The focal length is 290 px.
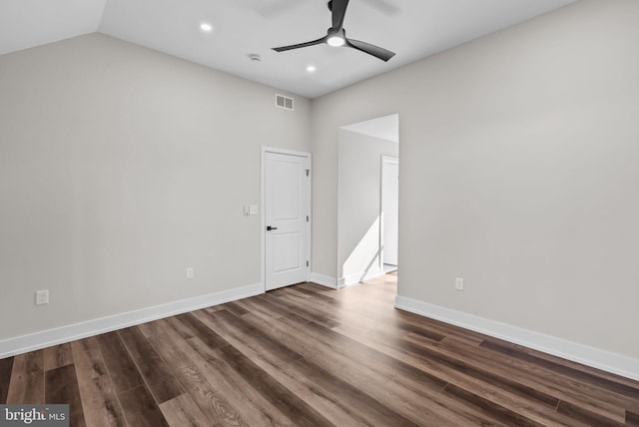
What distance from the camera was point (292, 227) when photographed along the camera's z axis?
15.4 feet

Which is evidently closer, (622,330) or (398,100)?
(622,330)

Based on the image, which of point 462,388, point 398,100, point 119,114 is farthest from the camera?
point 398,100

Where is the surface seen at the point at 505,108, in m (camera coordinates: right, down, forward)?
(1.81, -1.03, 2.87)

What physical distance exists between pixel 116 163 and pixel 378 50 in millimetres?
2845

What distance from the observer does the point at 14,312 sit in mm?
2574

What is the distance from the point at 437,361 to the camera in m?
2.48

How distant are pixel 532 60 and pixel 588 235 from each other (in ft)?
5.37

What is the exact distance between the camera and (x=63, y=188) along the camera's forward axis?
2.78m

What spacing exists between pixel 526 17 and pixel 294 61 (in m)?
2.36

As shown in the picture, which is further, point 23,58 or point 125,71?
point 125,71

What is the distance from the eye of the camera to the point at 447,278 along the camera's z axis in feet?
10.9

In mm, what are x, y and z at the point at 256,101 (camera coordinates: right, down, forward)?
(-900, -1595, 4176)

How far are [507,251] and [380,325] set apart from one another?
1487 mm

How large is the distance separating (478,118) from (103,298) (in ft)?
14.1

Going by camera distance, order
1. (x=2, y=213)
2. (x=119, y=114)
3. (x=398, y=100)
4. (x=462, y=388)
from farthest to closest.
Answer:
(x=398, y=100) > (x=119, y=114) > (x=2, y=213) > (x=462, y=388)

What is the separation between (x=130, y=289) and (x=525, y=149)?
4.24m

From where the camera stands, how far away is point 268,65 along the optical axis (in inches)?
144

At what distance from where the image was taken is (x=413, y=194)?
3.60 m

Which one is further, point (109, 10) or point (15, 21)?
point (109, 10)

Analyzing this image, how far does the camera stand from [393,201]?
19.5 feet

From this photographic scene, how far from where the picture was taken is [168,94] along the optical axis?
3.40 metres

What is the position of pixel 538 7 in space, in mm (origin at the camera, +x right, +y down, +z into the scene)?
(1887, -1776, 2533)
